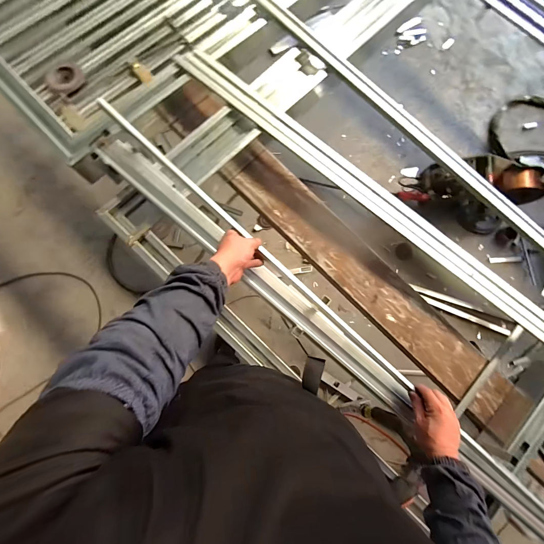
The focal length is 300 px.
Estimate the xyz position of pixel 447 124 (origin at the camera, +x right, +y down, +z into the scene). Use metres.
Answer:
(0.994, -0.826, 1.641)

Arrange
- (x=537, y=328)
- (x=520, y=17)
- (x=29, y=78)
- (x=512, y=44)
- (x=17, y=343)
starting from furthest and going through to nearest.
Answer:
1. (x=512, y=44)
2. (x=17, y=343)
3. (x=520, y=17)
4. (x=29, y=78)
5. (x=537, y=328)

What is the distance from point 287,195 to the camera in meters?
0.875

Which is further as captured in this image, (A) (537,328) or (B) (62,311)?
(B) (62,311)

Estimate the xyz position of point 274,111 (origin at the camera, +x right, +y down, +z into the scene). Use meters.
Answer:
(0.011, -0.421, 0.798)

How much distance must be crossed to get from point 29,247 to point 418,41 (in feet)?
7.728

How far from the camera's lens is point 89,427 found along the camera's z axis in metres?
0.249

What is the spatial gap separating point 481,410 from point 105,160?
3.745ft

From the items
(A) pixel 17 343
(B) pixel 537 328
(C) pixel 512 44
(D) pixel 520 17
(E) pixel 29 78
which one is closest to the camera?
(B) pixel 537 328

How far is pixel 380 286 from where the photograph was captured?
833mm

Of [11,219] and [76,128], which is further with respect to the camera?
[11,219]

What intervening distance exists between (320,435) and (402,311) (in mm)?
600

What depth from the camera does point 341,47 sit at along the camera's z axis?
2.800ft

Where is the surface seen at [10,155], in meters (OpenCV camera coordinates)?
(-1.313, -0.586, 1.615)

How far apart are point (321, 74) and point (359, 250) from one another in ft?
1.650

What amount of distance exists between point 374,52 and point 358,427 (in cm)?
197.7

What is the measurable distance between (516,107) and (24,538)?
257.9cm

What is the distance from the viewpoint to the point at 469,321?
4.800 ft

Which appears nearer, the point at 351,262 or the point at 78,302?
the point at 351,262

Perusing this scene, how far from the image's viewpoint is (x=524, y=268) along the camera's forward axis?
150.1 cm

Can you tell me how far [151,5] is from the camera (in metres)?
0.908

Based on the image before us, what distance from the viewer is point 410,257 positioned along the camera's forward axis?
1541mm

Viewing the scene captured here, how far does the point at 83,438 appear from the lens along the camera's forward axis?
0.239m
